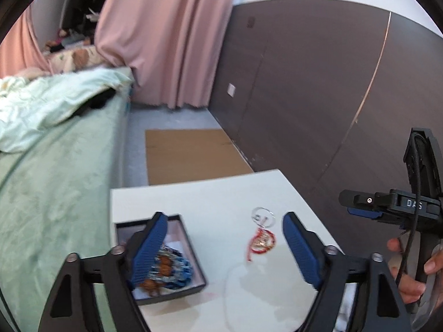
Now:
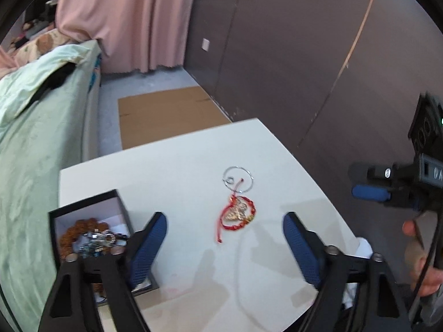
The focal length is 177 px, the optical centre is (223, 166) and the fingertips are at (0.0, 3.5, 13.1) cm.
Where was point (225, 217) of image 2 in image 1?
[253, 244]
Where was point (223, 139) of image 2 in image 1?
[252, 185]
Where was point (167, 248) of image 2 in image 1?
[209, 262]
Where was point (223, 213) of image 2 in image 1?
[252, 241]
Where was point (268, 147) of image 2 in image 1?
[286, 194]
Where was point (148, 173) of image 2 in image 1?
[193, 205]
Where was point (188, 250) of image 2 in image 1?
[225, 265]
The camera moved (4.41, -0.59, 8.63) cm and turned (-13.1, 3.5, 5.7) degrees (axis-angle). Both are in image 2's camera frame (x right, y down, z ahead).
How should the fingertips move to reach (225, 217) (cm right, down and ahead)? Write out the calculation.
Same point in image 1: (253, 244)
Lens distortion: too large to triangulate
Estimated depth ≈ 24.6 cm
Right of the camera ≈ 0.2 cm
Down from the camera ≈ 7.3 cm
From the fingertips = (right, down, depth) - fingertips = (0.2, 7.3, 24.6) - (0.0, 3.5, 13.1) = (0.2, 3.8, 11.5) cm
Would closing now pinch that exact spot? no
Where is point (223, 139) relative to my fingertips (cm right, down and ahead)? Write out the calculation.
Same point in image 1: (252, 185)
Lens distortion: small
With the camera's turn undone = (252, 185) rotated by (13.1, -3.5, -5.7) degrees = (241, 142)
Disparity in x = 241 - 223 = 18 px
Pixels from centre = 241 - 223 = 18 px
Depth = (focal length × move right - pixels from centre × move ahead) / disparity = (177 × 4.41 - 18 × 8.63) / 18 = (780.57 - 155.34) / 18 = 625.23 / 18 = 34.7 cm
Right of the camera = (x - centre x) × depth / focal length = (223 - 223) × 34.7 / 177 = 0.0 cm
Down from the camera = (y - centre y) × depth / focal length = (139 - 166) × 34.7 / 177 = -5.3 cm
From the fingertips = (right, down, depth) - fingertips = (0.0, -5.3, 34.7) - (0.0, 3.5, 13.1) = (0.0, -8.8, 21.6) cm
Would closing now pinch that exact spot? no
